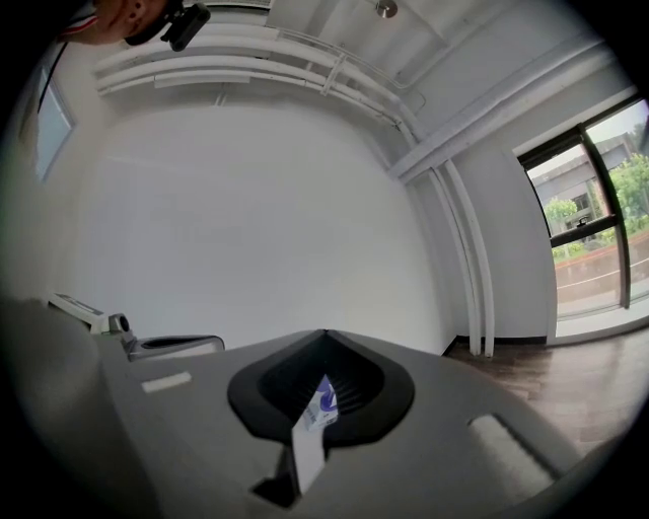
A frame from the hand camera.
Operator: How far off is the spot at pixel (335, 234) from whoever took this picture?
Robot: 0.933 m.
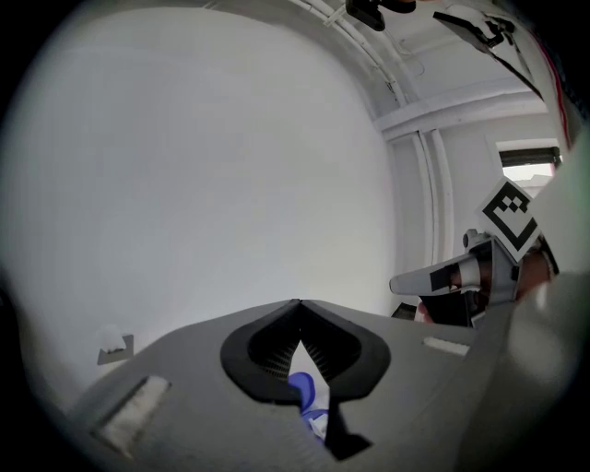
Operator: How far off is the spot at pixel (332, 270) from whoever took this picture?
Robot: 0.633 m.
